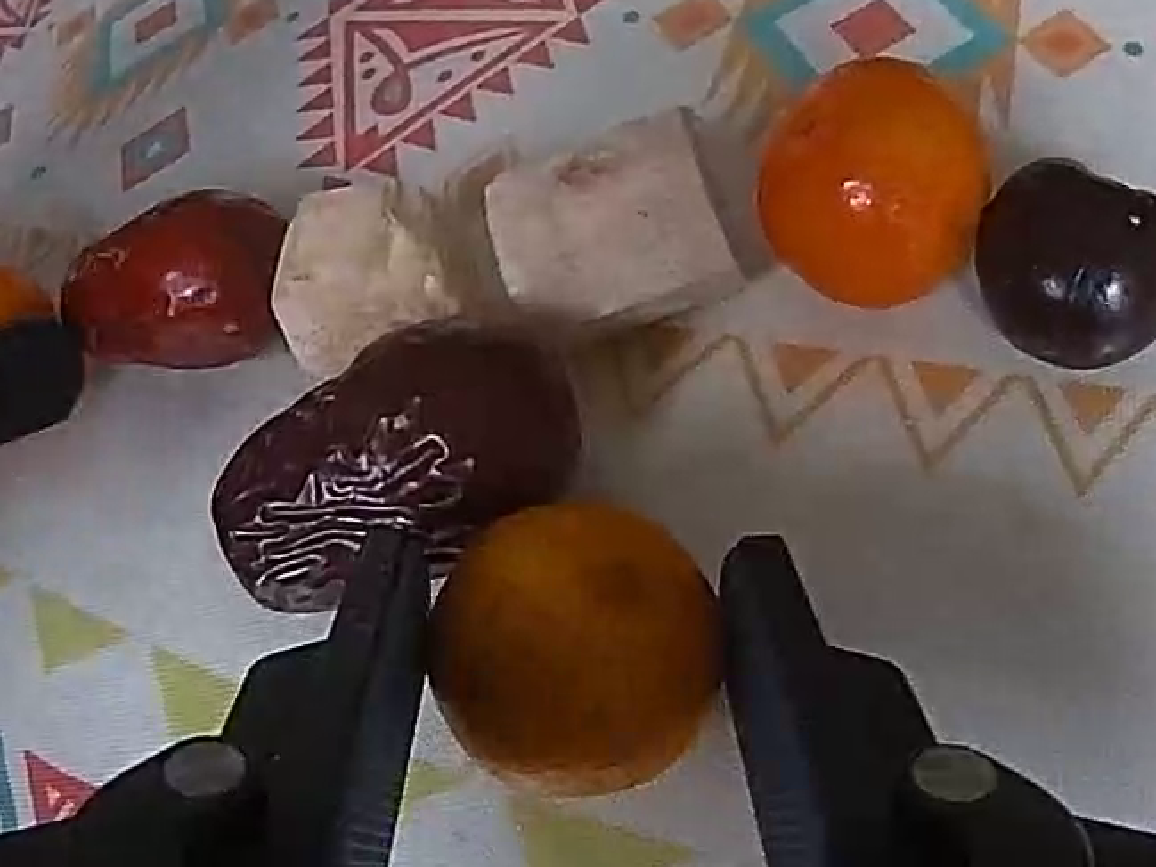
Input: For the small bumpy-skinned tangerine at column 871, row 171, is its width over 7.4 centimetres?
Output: no
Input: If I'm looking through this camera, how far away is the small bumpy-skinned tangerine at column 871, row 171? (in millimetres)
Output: I'd estimate 134 millimetres.
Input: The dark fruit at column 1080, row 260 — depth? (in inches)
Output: 4.9 inches.
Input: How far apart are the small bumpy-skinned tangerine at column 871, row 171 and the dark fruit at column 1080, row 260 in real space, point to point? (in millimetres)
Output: I get 29 millimetres.
